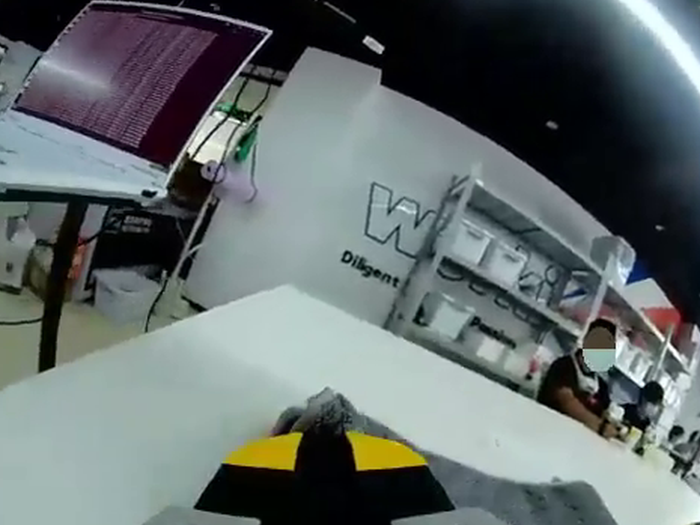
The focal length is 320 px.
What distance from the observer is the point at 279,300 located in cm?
70.8

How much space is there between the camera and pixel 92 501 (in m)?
0.077

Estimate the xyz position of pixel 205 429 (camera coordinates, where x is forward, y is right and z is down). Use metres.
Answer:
(0.183, -0.099, 0.115)

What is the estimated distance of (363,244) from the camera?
2695mm

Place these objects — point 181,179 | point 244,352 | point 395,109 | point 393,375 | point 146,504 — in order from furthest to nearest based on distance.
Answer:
point 395,109 > point 181,179 > point 393,375 > point 244,352 > point 146,504

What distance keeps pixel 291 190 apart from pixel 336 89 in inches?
40.23

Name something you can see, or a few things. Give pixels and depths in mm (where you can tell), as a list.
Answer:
- table (60, 446)
- towel (529, 513)
- stand (62, 273): 339 mm

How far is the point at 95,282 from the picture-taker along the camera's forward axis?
147.4cm

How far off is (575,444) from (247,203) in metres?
2.621

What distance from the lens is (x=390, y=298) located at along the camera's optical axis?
2694 mm

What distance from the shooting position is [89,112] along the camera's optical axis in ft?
0.843

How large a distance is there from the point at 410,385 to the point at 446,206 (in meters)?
2.337

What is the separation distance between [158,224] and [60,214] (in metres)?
0.757

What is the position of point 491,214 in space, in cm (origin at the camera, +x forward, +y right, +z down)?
(255.4, 122.3, -43.4)

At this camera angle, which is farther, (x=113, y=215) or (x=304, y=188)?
(x=304, y=188)

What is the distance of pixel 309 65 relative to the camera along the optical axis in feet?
8.307

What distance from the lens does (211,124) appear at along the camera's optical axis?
10.066 feet

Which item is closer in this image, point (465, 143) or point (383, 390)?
point (383, 390)
